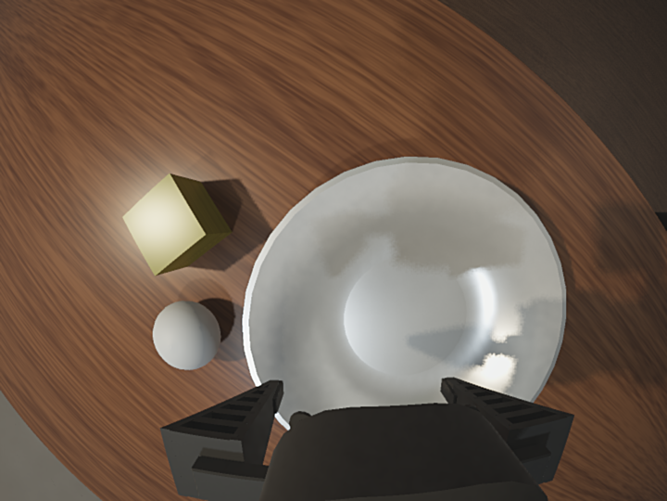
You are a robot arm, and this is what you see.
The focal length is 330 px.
the bowl at (404,290) distance from lens (centimeters) = 19.4
distance from the surface at (445,197) to the bowl at (404,290) (centimeters) = 6.0
viewer distance to the surface at (400,279) (centimeters) = 19.3
distance camera to the ball at (186,335) (centimeters) = 16.7
